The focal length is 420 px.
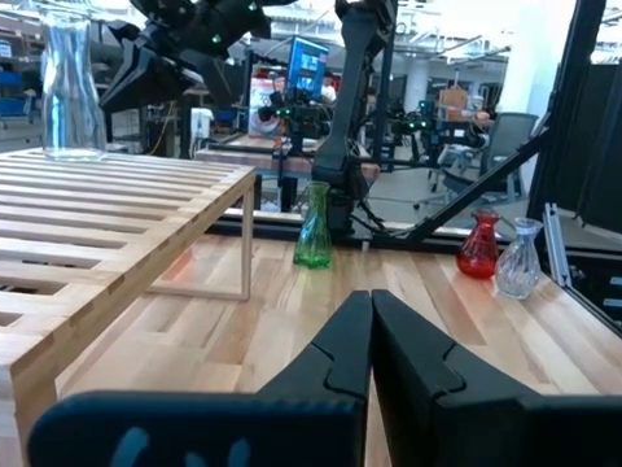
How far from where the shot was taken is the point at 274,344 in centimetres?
44.7

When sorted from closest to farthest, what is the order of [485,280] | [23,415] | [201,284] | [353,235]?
[23,415] → [201,284] → [485,280] → [353,235]

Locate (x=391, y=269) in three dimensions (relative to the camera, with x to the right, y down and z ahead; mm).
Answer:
(132, 58, 672)

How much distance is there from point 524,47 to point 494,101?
57.9cm

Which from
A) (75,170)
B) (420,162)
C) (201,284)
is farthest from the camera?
(420,162)

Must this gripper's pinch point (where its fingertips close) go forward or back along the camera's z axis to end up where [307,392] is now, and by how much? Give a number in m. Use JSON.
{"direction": "back", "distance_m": 0.051}

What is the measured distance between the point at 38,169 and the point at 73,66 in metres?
0.120

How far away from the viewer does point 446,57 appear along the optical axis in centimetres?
438.4

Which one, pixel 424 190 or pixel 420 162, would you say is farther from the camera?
pixel 424 190

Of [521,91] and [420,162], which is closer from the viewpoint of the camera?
[420,162]

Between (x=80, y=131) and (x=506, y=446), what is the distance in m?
0.501

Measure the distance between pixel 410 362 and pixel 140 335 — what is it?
437mm

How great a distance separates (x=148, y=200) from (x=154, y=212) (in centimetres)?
3.4

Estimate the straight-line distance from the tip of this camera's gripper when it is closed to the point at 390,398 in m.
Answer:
0.030

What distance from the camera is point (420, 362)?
66 millimetres

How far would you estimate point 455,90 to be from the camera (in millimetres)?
4442

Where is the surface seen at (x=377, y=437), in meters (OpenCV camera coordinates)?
(0.053, 0.163, 0.329)

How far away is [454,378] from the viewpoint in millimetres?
61

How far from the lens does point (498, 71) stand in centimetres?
431.6

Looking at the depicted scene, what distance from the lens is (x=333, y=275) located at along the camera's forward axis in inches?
24.95

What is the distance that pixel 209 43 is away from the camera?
46.3 centimetres

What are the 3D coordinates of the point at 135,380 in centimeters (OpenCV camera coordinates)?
(-15.6, 13.1, 38.0)

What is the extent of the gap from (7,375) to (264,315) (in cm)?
38.2

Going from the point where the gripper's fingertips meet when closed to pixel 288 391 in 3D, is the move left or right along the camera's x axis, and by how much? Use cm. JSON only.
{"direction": "left", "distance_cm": 2.0}

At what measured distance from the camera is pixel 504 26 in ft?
13.784

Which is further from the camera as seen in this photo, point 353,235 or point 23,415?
point 353,235

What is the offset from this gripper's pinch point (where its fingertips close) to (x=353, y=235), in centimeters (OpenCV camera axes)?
(6.1, -1.6, 65.2)
